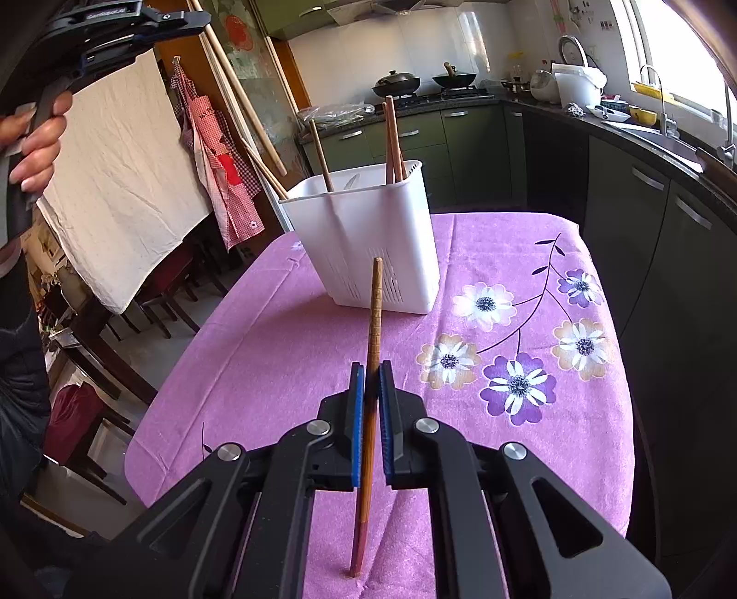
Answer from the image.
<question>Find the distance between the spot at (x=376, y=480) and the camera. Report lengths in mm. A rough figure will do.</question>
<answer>200 mm</answer>
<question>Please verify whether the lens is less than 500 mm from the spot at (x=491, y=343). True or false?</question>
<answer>true</answer>
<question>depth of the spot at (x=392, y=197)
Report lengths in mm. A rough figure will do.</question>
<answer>218 mm</answer>
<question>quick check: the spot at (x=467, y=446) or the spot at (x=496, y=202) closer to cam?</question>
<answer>the spot at (x=467, y=446)</answer>
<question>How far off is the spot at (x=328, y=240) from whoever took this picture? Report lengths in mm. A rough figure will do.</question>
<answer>286 mm</answer>
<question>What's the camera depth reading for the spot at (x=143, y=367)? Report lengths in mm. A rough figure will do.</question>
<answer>1663 mm</answer>
